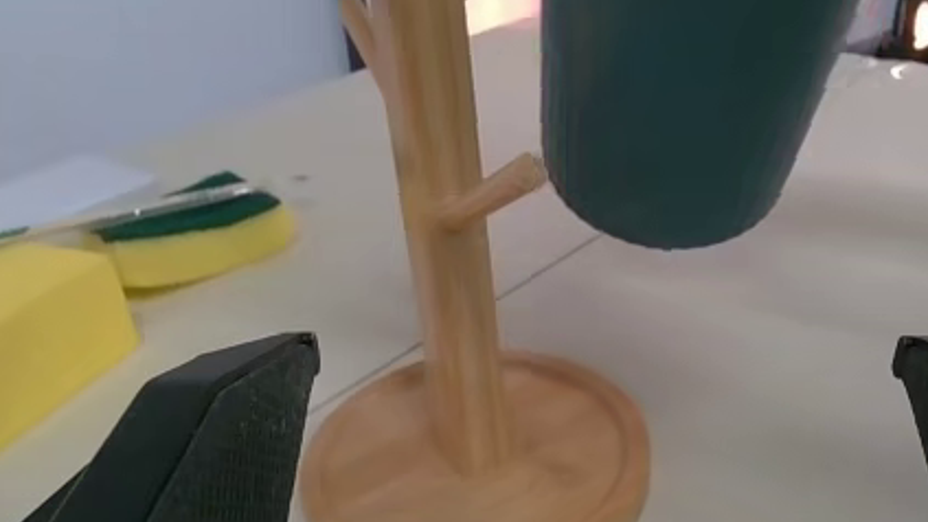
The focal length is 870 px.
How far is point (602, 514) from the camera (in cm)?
29.0
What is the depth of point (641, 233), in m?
0.250
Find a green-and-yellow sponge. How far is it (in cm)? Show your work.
Pixel: (191, 244)
Edges: (188, 208), (204, 277)
Size in the image = √((204 - 188)² + (277 - 208)²) = 71 px
True size ≈ 3.8 cm
Depth = focal length × true size / size in the image = 870 × 3.8 / 71 = 46.6 cm
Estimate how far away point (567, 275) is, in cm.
44.1
